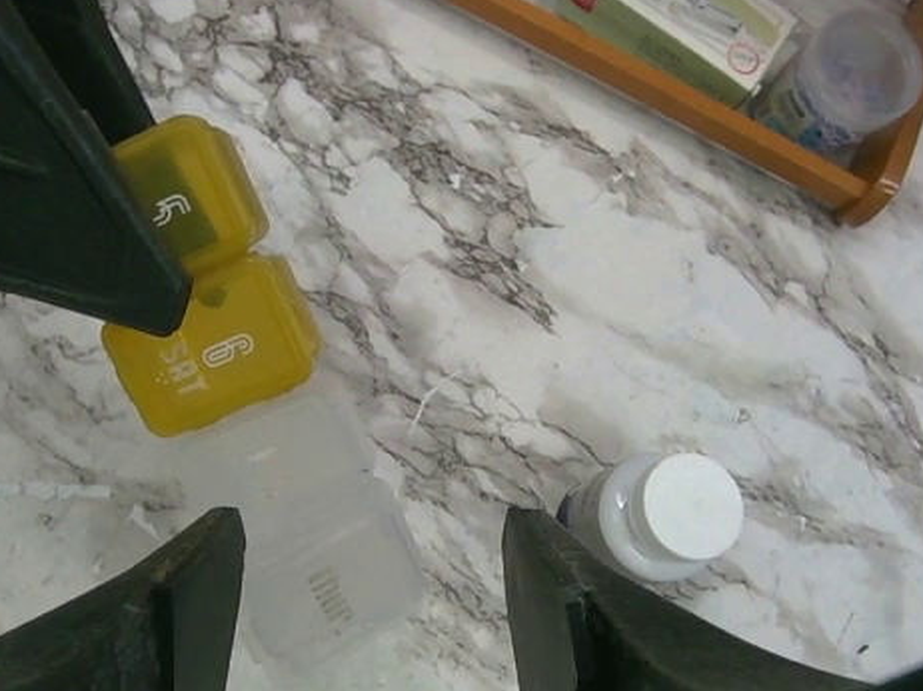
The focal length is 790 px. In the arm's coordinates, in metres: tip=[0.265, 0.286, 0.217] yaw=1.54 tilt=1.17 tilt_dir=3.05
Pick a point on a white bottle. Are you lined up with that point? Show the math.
White bottle: pixel (656, 516)
Spot straight below the gripper: (362, 539)
Offset right in the image ≈ 0.110 m
Offset up in the image ≈ 0.020 m
Image right, in the arm's axes = (cos(yaw), sin(yaw)) = (cos(1.54), sin(1.54)) = (0.031, 1.000)
Image up, in the arm's axes = (-sin(yaw), cos(yaw)) = (-1.000, 0.031)
Move = offset right × image right + offset up × image up = 0.110 × (0.031, 1.000) + 0.020 × (-1.000, 0.031) = (-0.017, 0.111) m
New position = tip + move = (0.265, 0.286) + (-0.017, 0.111) = (0.248, 0.397) m
Length of the move = √((-0.017)² + 0.111²) = 0.112 m
Lined up (within 0.02 m)? 0.112 ≥ 0.02, so no
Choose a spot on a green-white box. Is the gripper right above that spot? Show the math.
Green-white box: pixel (656, 0)
Spot straight below the gripper: (362, 539)
Offset right in the image ≈ 0.157 m
Offset up in the image ≈ 0.288 m
Image right, in the arm's axes = (cos(yaw), sin(yaw)) = (cos(1.54), sin(1.54)) = (0.031, 1.000)
Image up, in the arm's axes = (-sin(yaw), cos(yaw)) = (-1.000, 0.031)
Move = offset right × image right + offset up × image up = 0.157 × (0.031, 1.000) + 0.288 × (-1.000, 0.031) = (-0.283, 0.166) m
New position = tip + move = (0.265, 0.286) + (-0.283, 0.166) = (-0.018, 0.452) m
Length of the move = √((-0.283)² + 0.166²) = 0.328 m
Lined up (within 0.02 m)? 0.328 ≥ 0.02, so no
